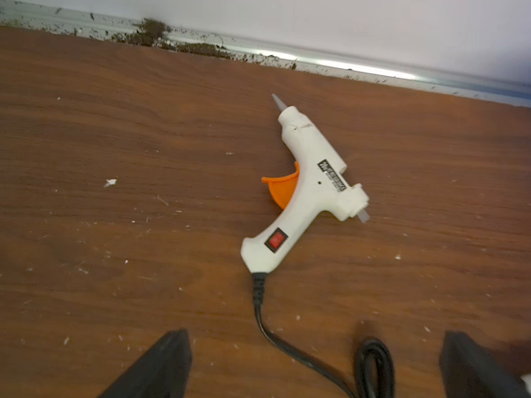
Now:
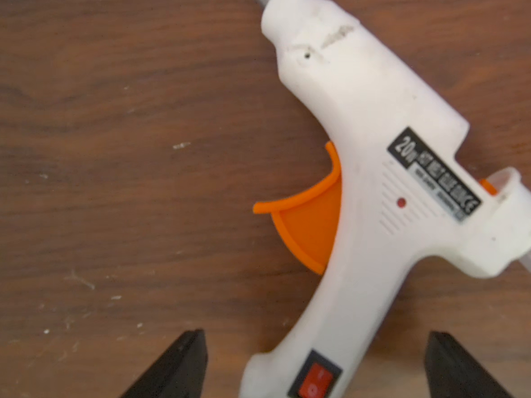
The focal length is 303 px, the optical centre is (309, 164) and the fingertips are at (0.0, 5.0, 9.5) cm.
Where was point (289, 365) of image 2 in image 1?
[266, 232]
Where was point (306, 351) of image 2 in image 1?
[275, 228]
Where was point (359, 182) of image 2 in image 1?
[305, 173]
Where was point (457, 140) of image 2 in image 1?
[342, 169]
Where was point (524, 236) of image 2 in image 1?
[359, 202]
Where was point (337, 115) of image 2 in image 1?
[301, 150]
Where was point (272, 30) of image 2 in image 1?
[282, 119]
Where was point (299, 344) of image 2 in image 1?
[272, 227]
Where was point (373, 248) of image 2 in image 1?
[307, 197]
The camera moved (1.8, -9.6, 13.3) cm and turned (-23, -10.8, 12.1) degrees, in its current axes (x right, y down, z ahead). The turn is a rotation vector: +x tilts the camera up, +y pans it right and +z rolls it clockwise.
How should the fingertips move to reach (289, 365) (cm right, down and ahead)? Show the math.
In image 1: (266, 232)
Lens distortion: small
With the camera's turn undone = (266, 232) rotated by (23, 10.8, -12.1) degrees = (326, 110)
Parallax in y = 110 - 365 = -255 px
Pixels from centre = 110 - 164 = -54 px
Depth = (focal length × move down - pixels from centre × move ahead) / parallax = (303 × (-9.6) - (-54) × 13.3) / (-255) = (-2908.8 - (-718.2)) / (-255) = -2190.6 / (-255) = 8.6 cm
Right of the camera ≈ -0.6 cm
Down from the camera ≈ 5.3 cm
From the fingertips = (right, down, depth) - fingertips = (-0.6, 5.3, 8.6) - (0.0, 5.0, 9.5) = (-0.6, 0.3, -0.9) cm
Between the fingers? yes
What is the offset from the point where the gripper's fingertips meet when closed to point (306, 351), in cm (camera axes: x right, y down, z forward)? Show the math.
In image 1: (275, 228)
Lens distortion: small
With the camera's turn undone = (275, 228) rotated by (23, 10.8, -12.1) degrees = (334, 105)
Parallax in y = 105 - 351 = -246 px
Pixels from centre = 105 - 164 = -59 px
Depth = (focal length × move down - pixels from centre × move ahead) / parallax = (303 × (-9.6) - (-59) × 13.3) / (-246) = (-2908.8 - (-784.7)) / (-246) = -2124.1 / (-246) = 8.6 cm
Right of the camera ≈ -0.1 cm
Down from the camera ≈ 4.9 cm
From the fingertips = (right, down, depth) - fingertips = (-0.1, 4.9, 8.6) - (0.0, 5.0, 9.5) = (-0.1, -0.1, -0.9) cm
Between the fingers? yes
